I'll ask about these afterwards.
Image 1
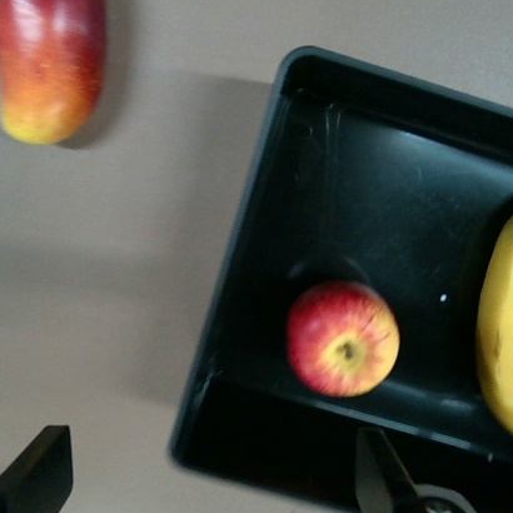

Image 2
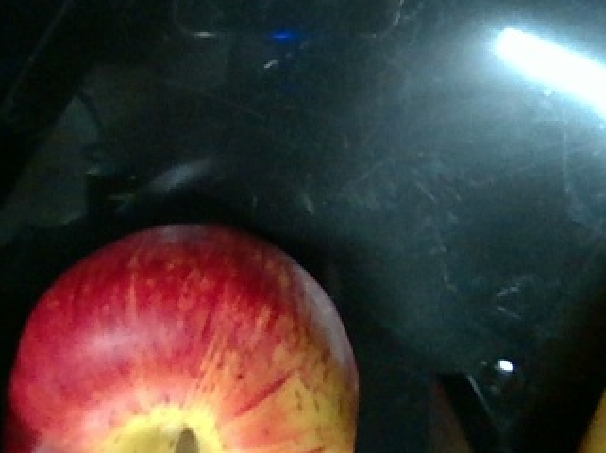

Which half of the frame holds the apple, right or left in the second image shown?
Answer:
Left.
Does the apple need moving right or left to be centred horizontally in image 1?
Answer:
Left.
